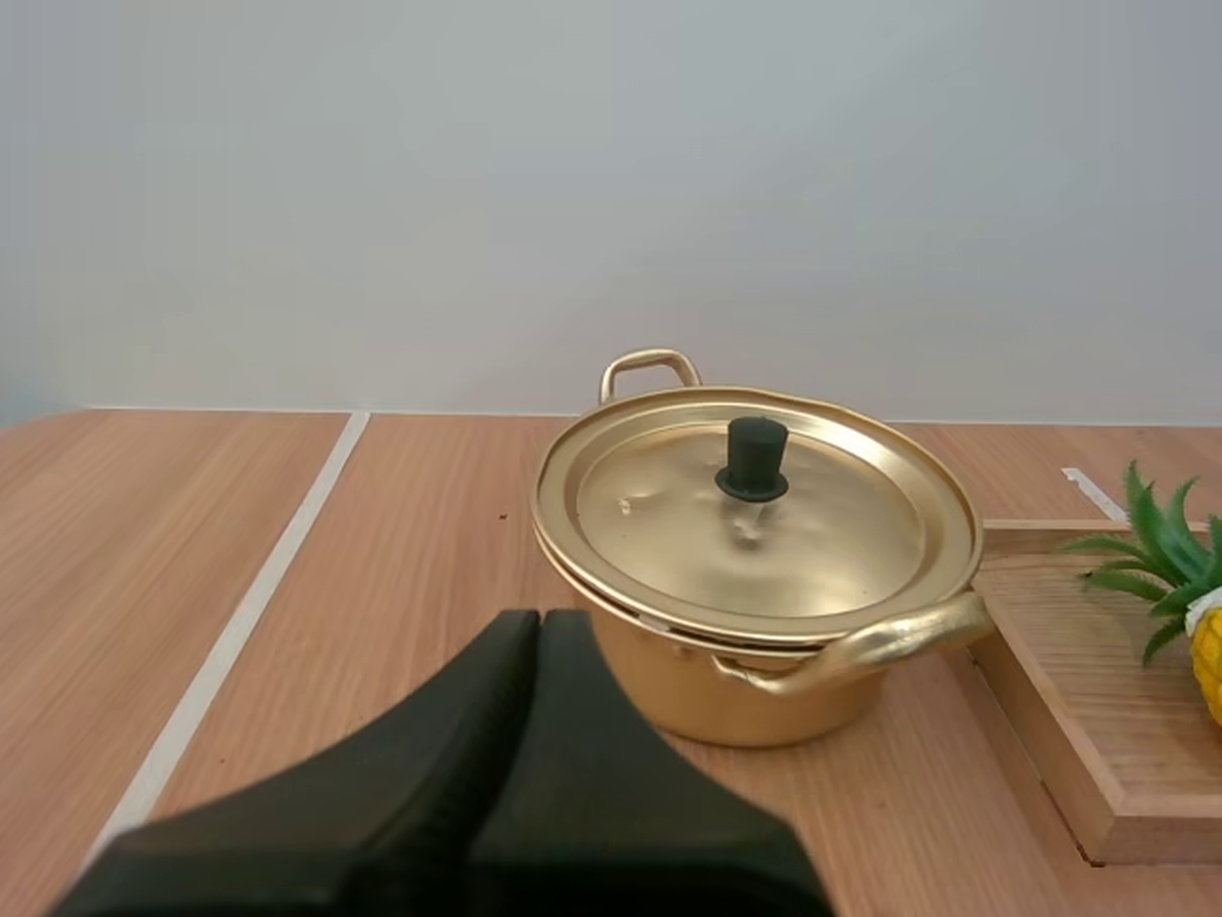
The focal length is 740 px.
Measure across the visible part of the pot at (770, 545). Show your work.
Actual size ≈ 18.7 cm
Edge pixels: (643, 352), (868, 707)
Size in pixels = √((868 - 643)² + (707 - 352)²) = 420 px
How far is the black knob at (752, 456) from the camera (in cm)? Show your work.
Actual size ≈ 3.2 cm
Edge pixels: (752, 417), (752, 501)
Size in pixels = 501 - 417 = 84 px
Distance from the camera = focal length · actual size / size in pixels = 740 · 3.2 / 84 = 28.2 cm
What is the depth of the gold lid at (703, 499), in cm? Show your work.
Actual size ≈ 16.6 cm
Edge pixels: (550, 449), (965, 586)
Size in pixels = √((965 - 550)² + (586 - 449)²) = 437 px
Distance from the camera = focal length · actual size / size in pixels = 740 · 16.6 / 437 = 28.1 cm
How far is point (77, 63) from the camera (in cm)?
38.3
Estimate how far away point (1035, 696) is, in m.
0.269
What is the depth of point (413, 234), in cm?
43.3
